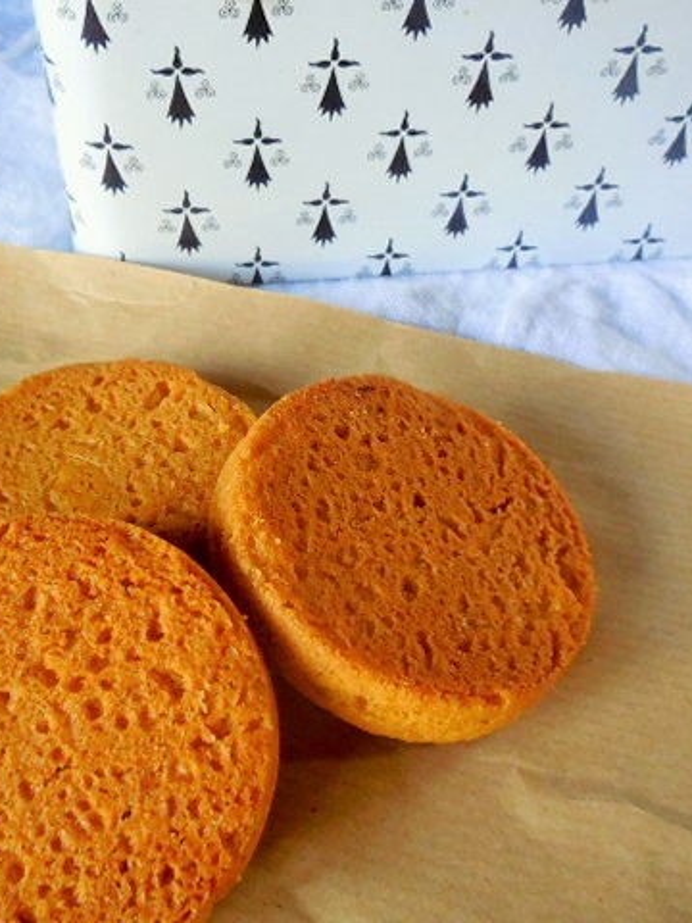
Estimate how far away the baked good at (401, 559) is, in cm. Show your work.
Edges: (219, 559), (593, 559)
Actual size ~ 6.1 cm
Size in pixels = 593 - 219 = 374 px
Focal length ~ 890 px
Depth = focal length * actual size / size in pixels = 890 * 6.1 / 374 = 14.5 cm
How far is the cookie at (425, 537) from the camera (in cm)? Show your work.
Edges: (219, 559), (593, 559)
Actual size ~ 6.1 cm
Size in pixels = 593 - 219 = 374 px
Depth = focal length * actual size / size in pixels = 890 * 6.1 / 374 = 14.5 cm
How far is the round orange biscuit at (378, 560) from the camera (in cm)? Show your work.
Edges: (217, 557), (592, 557)
Actual size ~ 6.1 cm
Size in pixels = 592 - 217 = 375 px
Depth = focal length * actual size / size in pixels = 890 * 6.1 / 375 = 14.5 cm
